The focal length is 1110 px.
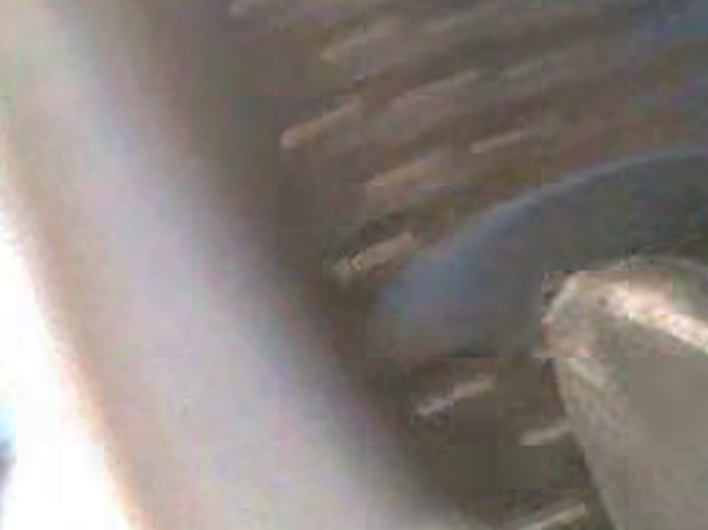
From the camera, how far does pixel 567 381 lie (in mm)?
104

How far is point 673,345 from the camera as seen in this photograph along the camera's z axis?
0.277ft

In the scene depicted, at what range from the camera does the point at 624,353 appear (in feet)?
0.30

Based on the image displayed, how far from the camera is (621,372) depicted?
93 millimetres
